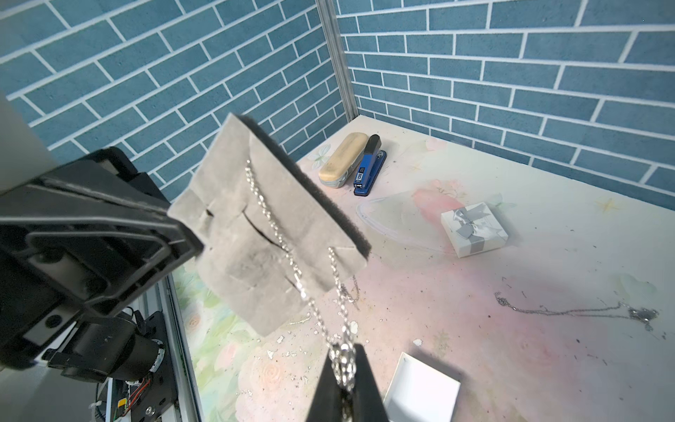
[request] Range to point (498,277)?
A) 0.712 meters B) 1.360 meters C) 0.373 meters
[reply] C
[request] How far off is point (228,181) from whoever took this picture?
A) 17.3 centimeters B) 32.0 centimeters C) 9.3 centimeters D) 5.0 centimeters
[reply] C
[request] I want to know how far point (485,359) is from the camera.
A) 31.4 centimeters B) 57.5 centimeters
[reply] A
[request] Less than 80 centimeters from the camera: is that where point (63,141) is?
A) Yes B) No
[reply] A
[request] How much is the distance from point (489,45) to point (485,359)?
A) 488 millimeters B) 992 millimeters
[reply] A
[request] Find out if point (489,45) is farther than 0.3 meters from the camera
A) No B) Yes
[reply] B
